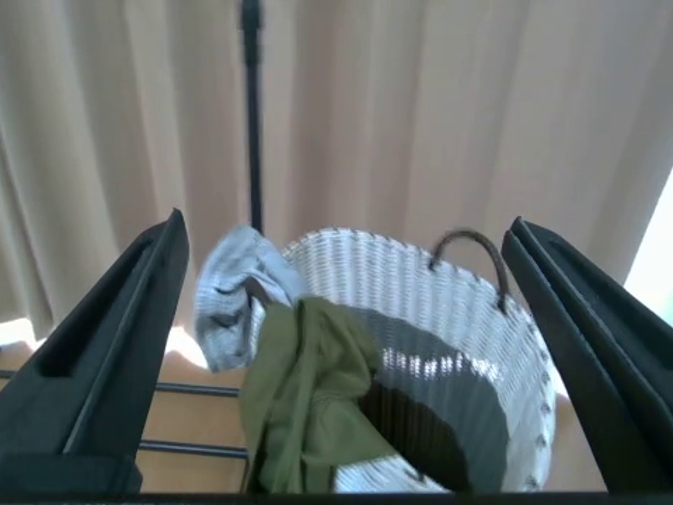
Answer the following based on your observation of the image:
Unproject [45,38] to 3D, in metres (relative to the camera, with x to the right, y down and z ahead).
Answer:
(-0.519, -0.381, 0.781)

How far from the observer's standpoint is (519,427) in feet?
1.822

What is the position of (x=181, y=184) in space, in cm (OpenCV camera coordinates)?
(-32.6, -14.3, 94.2)

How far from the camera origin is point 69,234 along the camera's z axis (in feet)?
3.195

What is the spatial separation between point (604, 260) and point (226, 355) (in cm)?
85.9

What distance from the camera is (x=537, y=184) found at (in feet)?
3.273

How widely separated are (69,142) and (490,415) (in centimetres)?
90.1

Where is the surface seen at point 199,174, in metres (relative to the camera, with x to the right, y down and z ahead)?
(-0.285, -0.162, 0.935)

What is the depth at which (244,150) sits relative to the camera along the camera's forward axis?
90.4 cm

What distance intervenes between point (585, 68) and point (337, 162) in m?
0.498

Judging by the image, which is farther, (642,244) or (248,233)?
(642,244)

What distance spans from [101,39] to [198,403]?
2.345ft

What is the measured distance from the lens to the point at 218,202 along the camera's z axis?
0.967 meters

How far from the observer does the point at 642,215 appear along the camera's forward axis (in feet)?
3.099

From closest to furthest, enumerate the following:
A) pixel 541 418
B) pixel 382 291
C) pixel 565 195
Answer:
pixel 541 418, pixel 382 291, pixel 565 195

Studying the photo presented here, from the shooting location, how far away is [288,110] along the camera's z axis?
0.869m

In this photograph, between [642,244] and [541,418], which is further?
[642,244]

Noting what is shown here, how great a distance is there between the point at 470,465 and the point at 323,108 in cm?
66.6

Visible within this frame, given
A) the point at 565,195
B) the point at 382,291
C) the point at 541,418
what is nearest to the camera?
the point at 541,418

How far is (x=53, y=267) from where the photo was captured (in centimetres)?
102.4

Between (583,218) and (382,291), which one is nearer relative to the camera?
(382,291)

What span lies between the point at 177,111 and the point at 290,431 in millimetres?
674

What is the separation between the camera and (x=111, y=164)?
902mm
